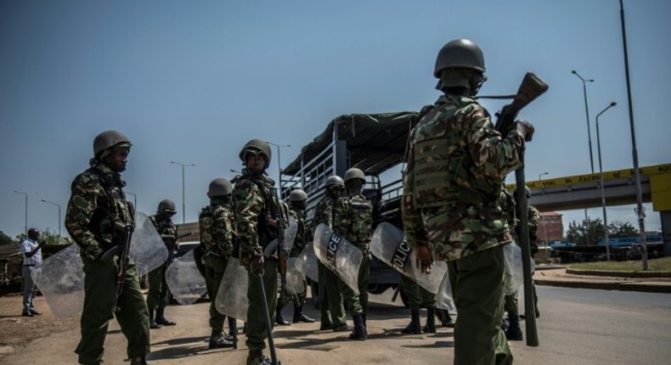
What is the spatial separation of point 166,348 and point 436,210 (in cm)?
460

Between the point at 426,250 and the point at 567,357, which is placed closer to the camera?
the point at 426,250

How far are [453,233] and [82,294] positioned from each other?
3960 mm

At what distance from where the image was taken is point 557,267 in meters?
27.6

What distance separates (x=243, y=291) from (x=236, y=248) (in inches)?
27.2

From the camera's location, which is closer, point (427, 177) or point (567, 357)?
point (427, 177)

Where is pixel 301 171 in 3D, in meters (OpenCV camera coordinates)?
(-0.84, -0.29, 13.62)

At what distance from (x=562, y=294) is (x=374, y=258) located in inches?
238

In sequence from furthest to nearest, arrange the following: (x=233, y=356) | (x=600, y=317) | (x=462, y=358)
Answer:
(x=600, y=317) → (x=233, y=356) → (x=462, y=358)

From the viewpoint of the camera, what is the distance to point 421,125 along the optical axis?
3227 mm

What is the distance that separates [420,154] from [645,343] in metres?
4.15

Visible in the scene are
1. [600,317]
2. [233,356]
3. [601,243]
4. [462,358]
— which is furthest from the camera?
[601,243]

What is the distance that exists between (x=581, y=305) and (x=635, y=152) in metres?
9.97

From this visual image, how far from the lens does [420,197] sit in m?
3.14

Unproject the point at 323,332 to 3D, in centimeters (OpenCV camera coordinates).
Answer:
(-16, 198, 720)

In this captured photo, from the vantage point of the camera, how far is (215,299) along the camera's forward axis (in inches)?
236

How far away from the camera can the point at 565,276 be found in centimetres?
1917

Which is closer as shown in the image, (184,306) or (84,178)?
(84,178)

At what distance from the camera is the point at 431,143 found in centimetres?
310

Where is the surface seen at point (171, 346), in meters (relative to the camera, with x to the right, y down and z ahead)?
(-1.98, 1.99, 6.58)

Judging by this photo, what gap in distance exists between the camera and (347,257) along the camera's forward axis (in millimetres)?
6715

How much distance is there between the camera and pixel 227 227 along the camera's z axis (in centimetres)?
670

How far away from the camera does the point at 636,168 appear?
17688 millimetres
